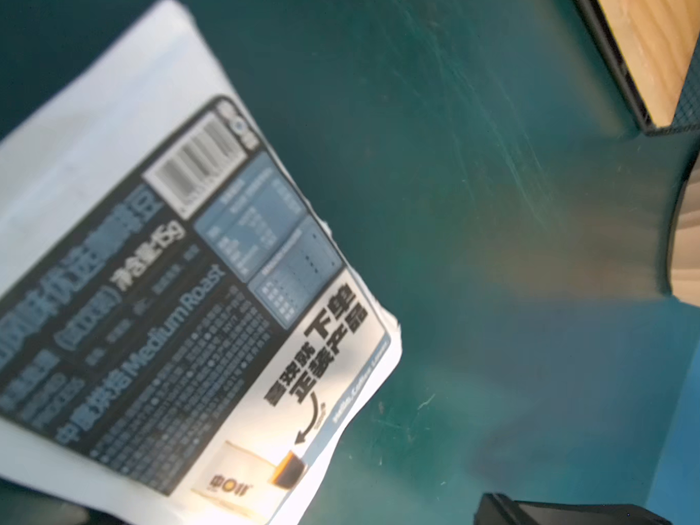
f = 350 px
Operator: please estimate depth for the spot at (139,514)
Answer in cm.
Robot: 8.0
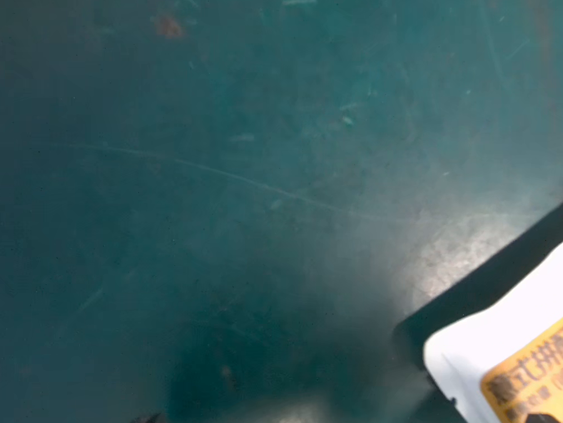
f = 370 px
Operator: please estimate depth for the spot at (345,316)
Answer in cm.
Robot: 10.3
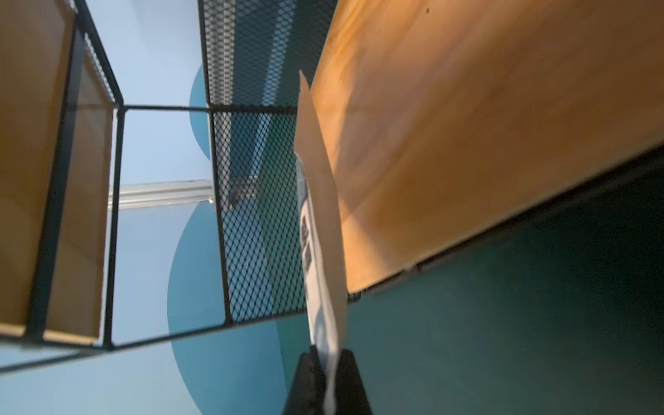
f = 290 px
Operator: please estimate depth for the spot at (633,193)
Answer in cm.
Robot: 7.8
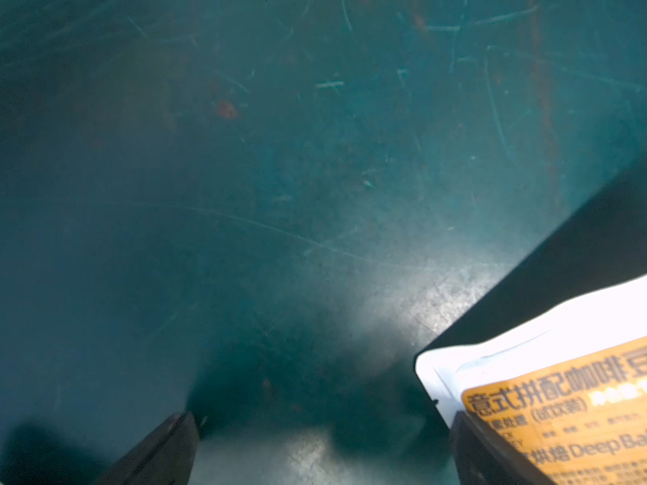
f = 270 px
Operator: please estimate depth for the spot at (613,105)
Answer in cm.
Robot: 8.5
